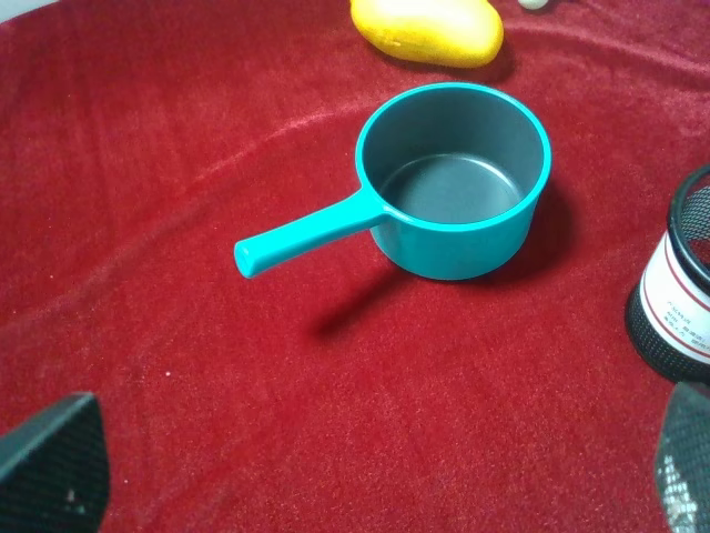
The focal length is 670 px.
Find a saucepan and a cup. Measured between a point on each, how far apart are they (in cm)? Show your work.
Saucepan: at (455, 183), depth ≈ 45.4 cm
Cup: at (677, 301), depth ≈ 33.9 cm
Offset in the image plane ≈ 11.7 cm
Depth offset = 45.4 − 33.9 = 11.5 cm
Straight-line distance = √(offset in the image plane² + depth offset²) = √(11.7² + 11.5²) = 16.4 cm
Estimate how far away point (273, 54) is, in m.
0.537
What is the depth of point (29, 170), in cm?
48.9
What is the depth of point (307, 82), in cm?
51.8
